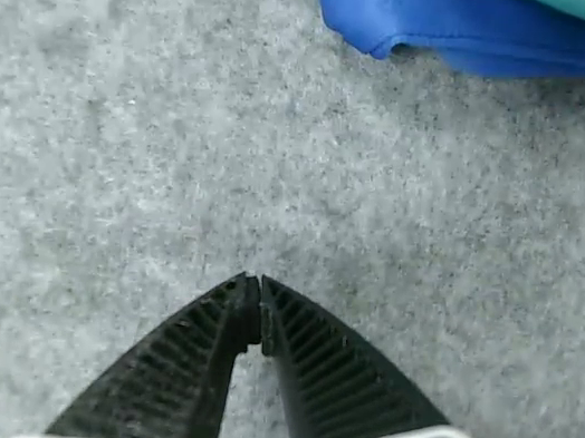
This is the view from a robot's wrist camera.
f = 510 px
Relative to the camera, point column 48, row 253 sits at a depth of 13.4 centimetres.
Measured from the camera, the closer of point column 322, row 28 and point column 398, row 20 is point column 398, row 20.
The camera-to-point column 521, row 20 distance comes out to 12.4 centimetres.
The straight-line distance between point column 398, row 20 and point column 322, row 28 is 2.9 centimetres.
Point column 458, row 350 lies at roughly 13.7 centimetres from the camera.
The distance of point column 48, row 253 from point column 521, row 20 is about 13.3 centimetres.
